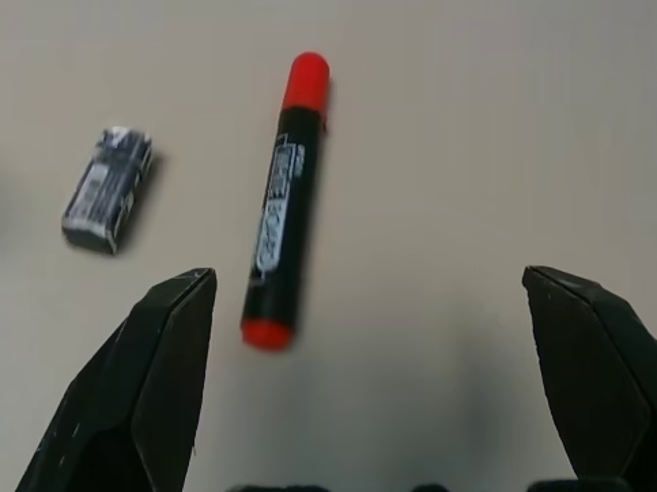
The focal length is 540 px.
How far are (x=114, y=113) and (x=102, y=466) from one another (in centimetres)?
16.0

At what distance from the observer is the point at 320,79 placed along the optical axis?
0.22 meters

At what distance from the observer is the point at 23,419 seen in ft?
0.51

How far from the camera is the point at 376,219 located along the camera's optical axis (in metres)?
0.21

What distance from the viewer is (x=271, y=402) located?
17.6 cm

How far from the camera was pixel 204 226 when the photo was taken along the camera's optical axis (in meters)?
0.20

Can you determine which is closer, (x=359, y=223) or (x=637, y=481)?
(x=637, y=481)

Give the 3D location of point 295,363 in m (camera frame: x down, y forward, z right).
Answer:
(0.040, 0.183, -0.011)

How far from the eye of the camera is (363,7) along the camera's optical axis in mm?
257

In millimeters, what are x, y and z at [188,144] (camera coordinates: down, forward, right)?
(-39, 206, -54)

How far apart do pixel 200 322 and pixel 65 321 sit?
81 millimetres

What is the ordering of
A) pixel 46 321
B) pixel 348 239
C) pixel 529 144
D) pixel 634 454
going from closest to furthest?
pixel 634 454, pixel 46 321, pixel 348 239, pixel 529 144

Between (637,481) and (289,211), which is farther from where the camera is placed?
(289,211)

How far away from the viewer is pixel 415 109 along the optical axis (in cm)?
24.0

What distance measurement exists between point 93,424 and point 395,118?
7.46 inches

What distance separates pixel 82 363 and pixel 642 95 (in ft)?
0.96

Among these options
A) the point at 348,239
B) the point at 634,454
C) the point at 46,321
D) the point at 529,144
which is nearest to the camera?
the point at 634,454

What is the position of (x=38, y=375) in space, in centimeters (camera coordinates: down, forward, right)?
(4.0, 16.2, -8.8)

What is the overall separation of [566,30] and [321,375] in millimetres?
231

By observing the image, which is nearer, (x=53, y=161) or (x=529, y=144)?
(x=53, y=161)

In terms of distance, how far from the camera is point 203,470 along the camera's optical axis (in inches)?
6.43

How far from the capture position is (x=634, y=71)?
0.29 metres

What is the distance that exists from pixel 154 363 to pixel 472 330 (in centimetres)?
14.4
